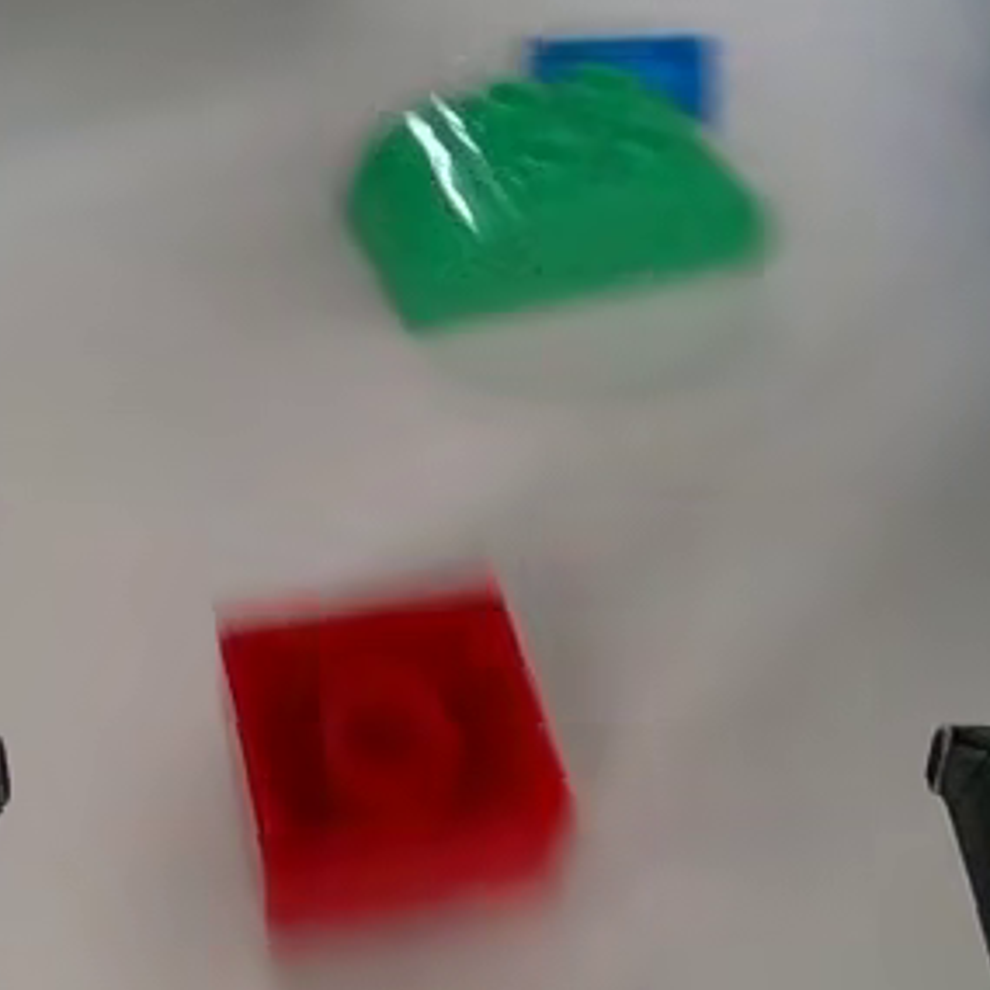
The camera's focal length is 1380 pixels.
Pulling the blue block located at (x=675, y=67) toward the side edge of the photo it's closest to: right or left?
right
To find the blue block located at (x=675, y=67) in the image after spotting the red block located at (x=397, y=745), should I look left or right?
right
